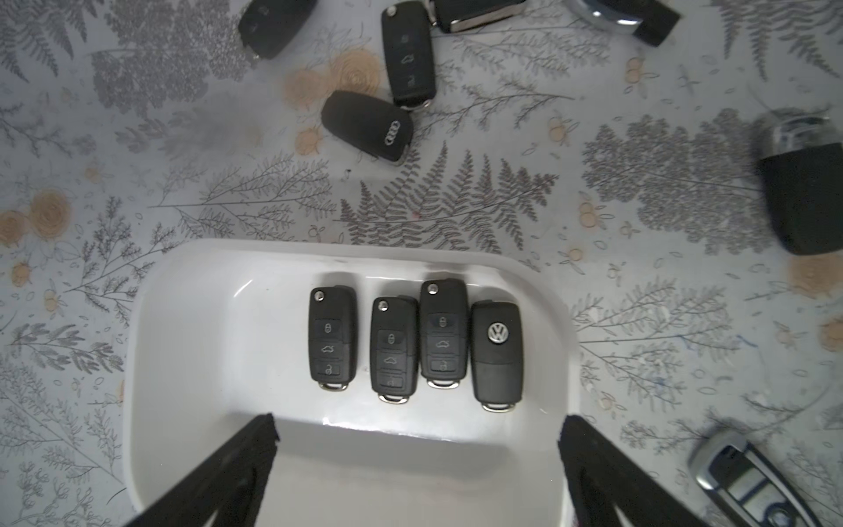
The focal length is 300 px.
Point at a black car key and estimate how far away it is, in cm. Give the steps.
Location: (332, 319)
Endpoints: (308, 338), (356, 338)
Size in pixels = 356 - 308 = 48 px
True size ≈ 3.4 cm
Distance from the camera = focal length * true size / size in pixels = 300 * 3.4 / 48 = 21.2 cm
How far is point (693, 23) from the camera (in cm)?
19.9
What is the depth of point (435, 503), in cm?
20.1
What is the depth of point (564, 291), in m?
0.207
